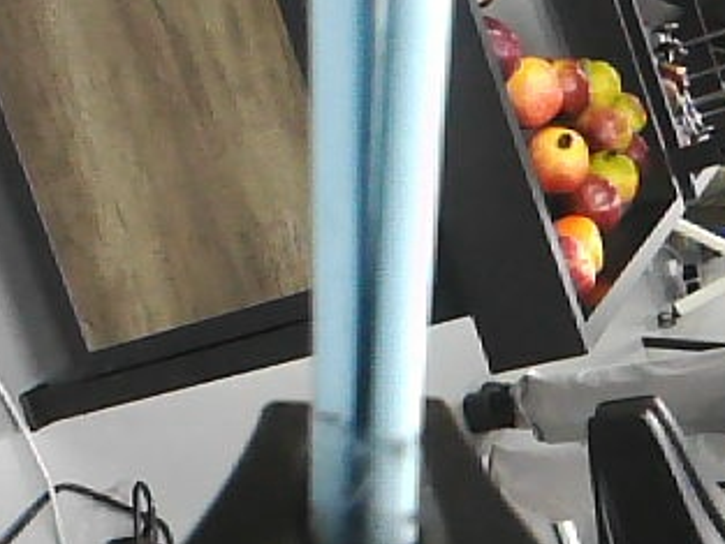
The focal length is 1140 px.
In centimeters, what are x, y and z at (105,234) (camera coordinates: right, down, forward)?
(-30.9, -4.4, 137.8)

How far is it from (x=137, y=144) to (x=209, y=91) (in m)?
0.12

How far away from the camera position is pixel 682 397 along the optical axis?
2212 mm

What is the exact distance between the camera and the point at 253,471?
9.8cm

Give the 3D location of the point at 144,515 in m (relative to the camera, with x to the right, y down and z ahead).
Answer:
(-0.297, 0.331, 1.597)

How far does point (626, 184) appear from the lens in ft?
4.69

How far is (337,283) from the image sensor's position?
0.293ft

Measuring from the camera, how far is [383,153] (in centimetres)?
8.5

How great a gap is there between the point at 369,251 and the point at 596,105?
1427 millimetres

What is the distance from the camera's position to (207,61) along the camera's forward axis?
126.6cm

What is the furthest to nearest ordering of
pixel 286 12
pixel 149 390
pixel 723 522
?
pixel 149 390, pixel 286 12, pixel 723 522

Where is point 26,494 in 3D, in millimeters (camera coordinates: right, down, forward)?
(-415, 274, 1448)

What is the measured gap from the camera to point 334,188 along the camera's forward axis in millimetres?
86

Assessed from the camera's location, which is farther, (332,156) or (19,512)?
(19,512)

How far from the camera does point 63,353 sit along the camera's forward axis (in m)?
1.48

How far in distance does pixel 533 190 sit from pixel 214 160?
1.259 ft

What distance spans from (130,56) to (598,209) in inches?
22.36

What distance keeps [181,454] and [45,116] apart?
0.61 meters

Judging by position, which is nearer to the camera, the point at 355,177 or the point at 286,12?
the point at 355,177

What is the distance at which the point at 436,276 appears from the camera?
3.758 ft

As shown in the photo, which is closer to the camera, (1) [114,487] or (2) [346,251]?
(2) [346,251]

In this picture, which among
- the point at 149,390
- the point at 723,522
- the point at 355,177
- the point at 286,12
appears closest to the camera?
the point at 355,177

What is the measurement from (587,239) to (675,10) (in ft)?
4.17
